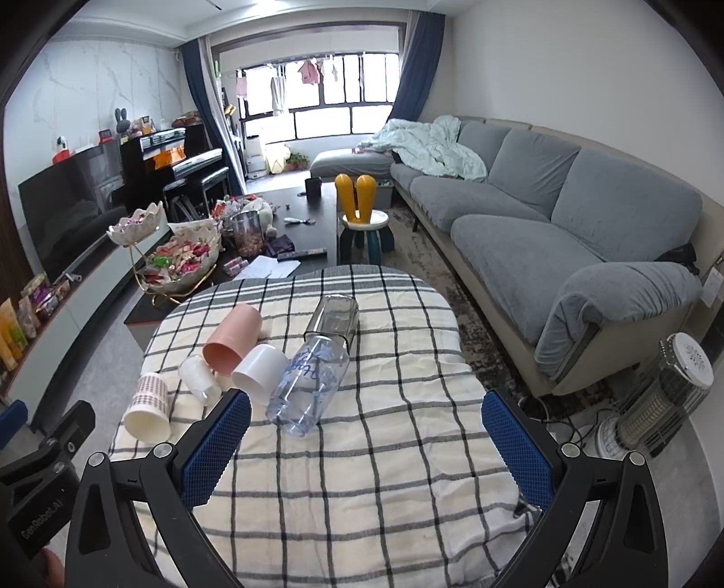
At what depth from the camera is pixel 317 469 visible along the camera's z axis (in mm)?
286

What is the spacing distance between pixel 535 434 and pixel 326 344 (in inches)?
11.76

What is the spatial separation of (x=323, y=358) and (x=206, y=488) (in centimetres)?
27.3

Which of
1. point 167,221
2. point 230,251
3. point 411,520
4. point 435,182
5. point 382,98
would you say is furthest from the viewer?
point 382,98

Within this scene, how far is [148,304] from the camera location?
69.4 cm

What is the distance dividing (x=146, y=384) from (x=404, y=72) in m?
3.570

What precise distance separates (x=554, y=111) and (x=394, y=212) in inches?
61.99

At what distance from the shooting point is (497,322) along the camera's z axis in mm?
885

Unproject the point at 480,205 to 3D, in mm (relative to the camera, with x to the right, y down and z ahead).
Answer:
(568, -527, 1233)

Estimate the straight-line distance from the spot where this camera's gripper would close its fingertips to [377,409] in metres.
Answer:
0.239

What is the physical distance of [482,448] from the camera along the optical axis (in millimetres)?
293

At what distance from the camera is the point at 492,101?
1849 mm

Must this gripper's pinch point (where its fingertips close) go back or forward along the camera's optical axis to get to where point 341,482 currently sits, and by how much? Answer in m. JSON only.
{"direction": "forward", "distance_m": 0.144}

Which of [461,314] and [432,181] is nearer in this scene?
[461,314]

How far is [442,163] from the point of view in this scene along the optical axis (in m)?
1.810

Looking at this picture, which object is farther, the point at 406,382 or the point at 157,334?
the point at 157,334

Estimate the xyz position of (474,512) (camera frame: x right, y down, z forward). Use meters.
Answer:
(0.120, 0.223, 0.232)

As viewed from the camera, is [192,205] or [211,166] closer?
[192,205]

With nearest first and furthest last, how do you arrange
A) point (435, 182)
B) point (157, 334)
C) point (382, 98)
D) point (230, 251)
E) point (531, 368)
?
point (157, 334), point (531, 368), point (230, 251), point (435, 182), point (382, 98)

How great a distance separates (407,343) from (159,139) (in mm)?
2944

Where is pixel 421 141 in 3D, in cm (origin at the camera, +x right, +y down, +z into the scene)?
(49.2, -149.9, 210.6)

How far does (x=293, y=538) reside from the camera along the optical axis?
0.710 ft

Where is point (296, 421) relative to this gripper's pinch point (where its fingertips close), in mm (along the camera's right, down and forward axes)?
(-81, 89, 165)

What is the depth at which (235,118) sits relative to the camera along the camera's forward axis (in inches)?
129.17

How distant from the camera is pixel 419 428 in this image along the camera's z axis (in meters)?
0.324

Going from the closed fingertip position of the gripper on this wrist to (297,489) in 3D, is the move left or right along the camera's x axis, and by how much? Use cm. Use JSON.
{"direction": "left", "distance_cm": 7.9}

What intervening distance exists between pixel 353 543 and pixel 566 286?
603 mm
